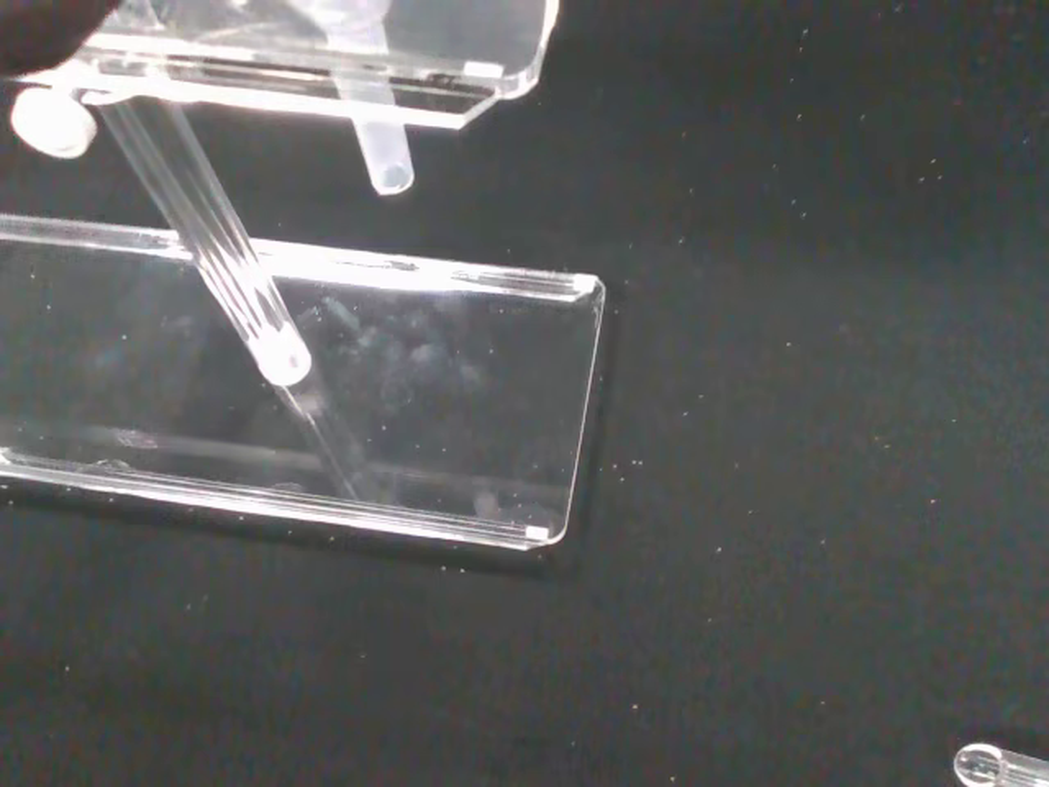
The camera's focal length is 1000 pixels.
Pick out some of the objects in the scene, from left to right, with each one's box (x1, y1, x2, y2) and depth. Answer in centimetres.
translucent plastic tube: [103, 102, 311, 387]; 22.7 cm
translucent plastic tube: [295, 0, 415, 195]; 14.9 cm

